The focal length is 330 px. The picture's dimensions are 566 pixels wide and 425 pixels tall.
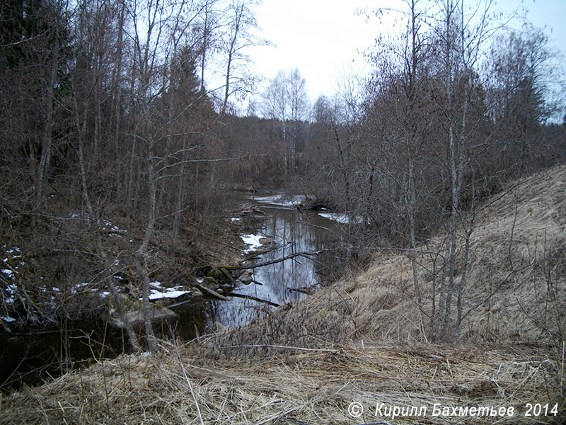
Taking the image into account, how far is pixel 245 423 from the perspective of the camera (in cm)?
183

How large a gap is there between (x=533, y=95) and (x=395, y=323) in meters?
19.2

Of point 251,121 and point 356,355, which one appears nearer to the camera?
point 356,355

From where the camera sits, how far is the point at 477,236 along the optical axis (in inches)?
298

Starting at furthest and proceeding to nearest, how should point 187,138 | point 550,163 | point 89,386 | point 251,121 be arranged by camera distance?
1. point 251,121
2. point 550,163
3. point 187,138
4. point 89,386

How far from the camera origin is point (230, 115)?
8234 mm

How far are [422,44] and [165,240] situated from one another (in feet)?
37.2

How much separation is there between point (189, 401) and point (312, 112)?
40.1 m

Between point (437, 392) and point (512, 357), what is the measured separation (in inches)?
36.3

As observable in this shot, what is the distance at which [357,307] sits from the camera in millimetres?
6602

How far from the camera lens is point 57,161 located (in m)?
13.2

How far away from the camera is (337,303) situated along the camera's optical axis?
7.07 metres

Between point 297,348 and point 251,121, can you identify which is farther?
point 251,121

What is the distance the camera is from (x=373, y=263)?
33.3 ft

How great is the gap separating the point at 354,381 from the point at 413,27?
16.1 feet

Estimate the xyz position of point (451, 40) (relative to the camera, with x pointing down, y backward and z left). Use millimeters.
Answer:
(-2273, -4348, -2236)

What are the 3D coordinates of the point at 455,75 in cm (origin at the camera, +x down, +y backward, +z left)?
(-181, -434, -229)

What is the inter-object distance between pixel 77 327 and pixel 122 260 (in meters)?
2.00

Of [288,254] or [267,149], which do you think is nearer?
[267,149]

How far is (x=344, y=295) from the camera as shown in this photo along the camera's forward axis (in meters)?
7.48

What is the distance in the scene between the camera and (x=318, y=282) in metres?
11.7

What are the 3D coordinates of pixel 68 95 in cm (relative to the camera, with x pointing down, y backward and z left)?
(-318, -896, 586)

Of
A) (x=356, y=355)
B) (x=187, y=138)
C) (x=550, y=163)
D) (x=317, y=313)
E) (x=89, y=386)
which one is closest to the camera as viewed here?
(x=89, y=386)
